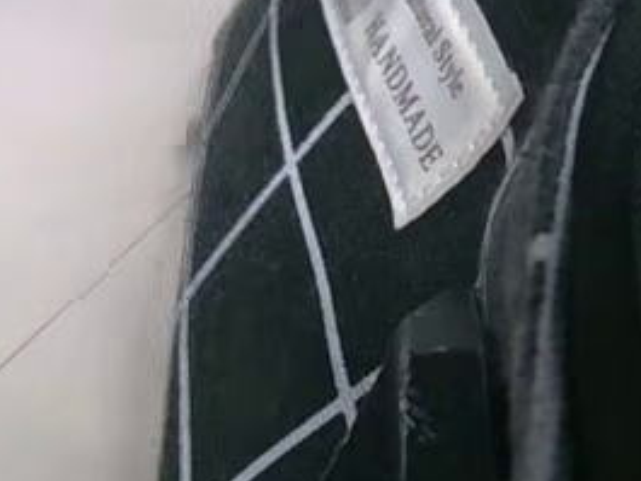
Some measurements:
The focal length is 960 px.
From where the picture was taken, the white label at (412, 44) is about 15.0 centimetres away.
Depth-wise, of the point at (243, 204) and the point at (141, 206), the nearer is the point at (243, 204).
Between the point at (615, 105) and the point at (165, 344), the more distant from the lens is the point at (165, 344).
The camera sees the point at (499, 441) at a depth of 6.9 centimetres.
